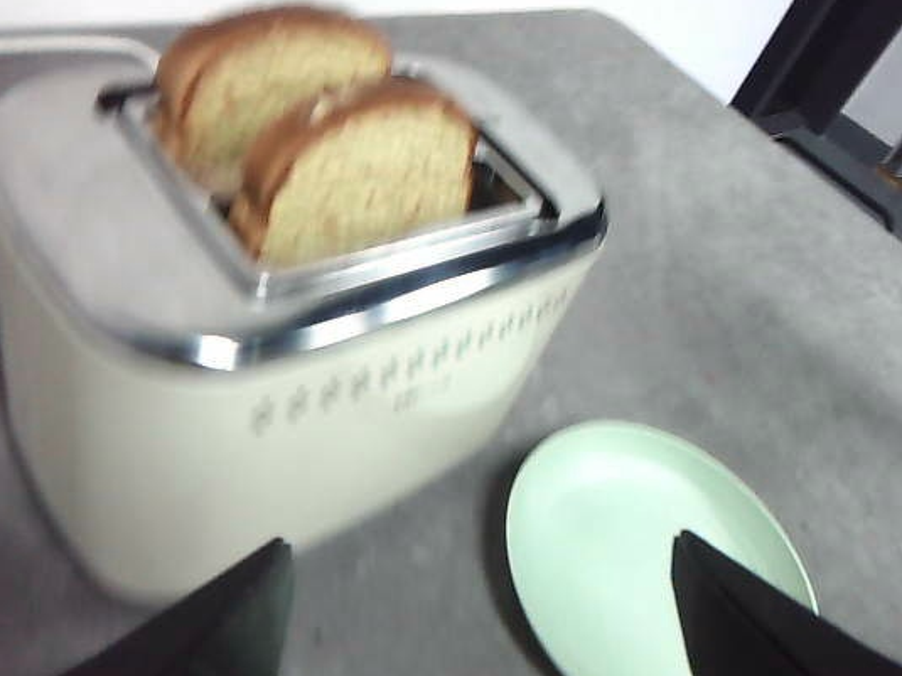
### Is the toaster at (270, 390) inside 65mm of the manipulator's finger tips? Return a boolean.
false

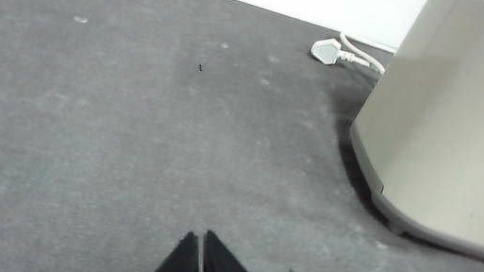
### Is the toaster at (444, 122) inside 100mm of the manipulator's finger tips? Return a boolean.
false

